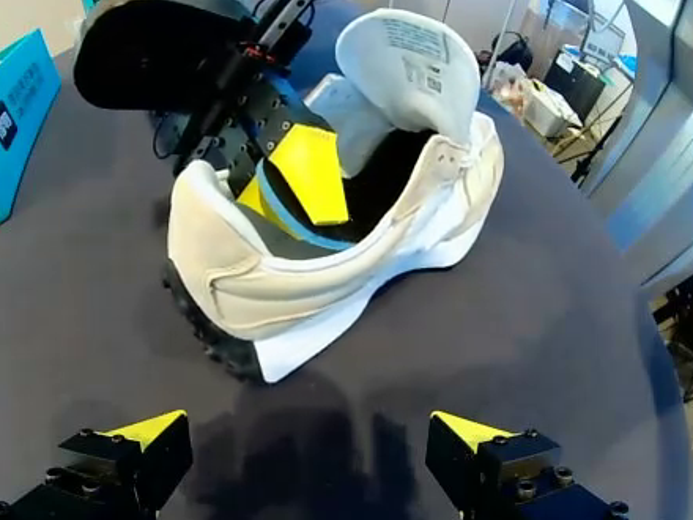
> between the point at x=248, y=358 and the shoe @ x=328, y=276 which is further from camera
1) the shoe @ x=328, y=276 2) the point at x=248, y=358
2) the point at x=248, y=358
> By how much does the camera's distance to the point at x=296, y=178 exceed its distance to the point at x=158, y=453?
1) 0.055 meters 2) 0.122 meters 3) 0.082 meters
1) 0.055 meters
> camera to the point at x=68, y=62 longer than camera to the point at x=489, y=238?
1) No 2) Yes
2) Yes
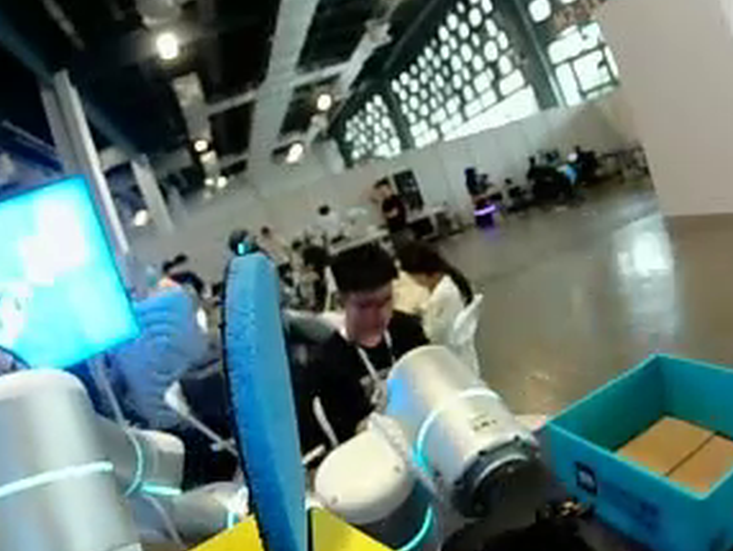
> between the point at x=472, y=103 and the point at x=659, y=301 which is further from camera
1) the point at x=659, y=301 2) the point at x=472, y=103
2) the point at x=472, y=103
> By how much does the camera's distance to the point at x=465, y=401 exceed its distance to the point at x=49, y=388?
1) 0.069 meters 2) 0.146 meters
2) 0.146 meters
> camera to the point at x=311, y=65 longer than camera to the point at x=662, y=219?
1) No 2) Yes
2) Yes
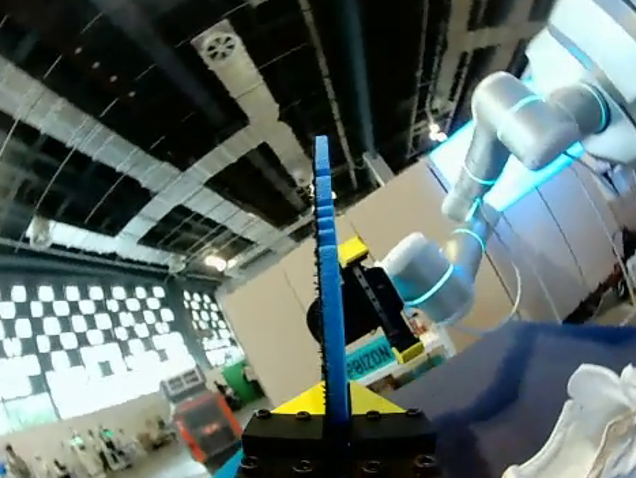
> between the point at x=96, y=317 and the point at x=560, y=128 which is further from camera
1) the point at x=560, y=128 2) the point at x=96, y=317
2) the point at x=96, y=317
> camera to the point at x=322, y=74 longer than camera to the point at x=286, y=326?
1) No 2) Yes
2) Yes
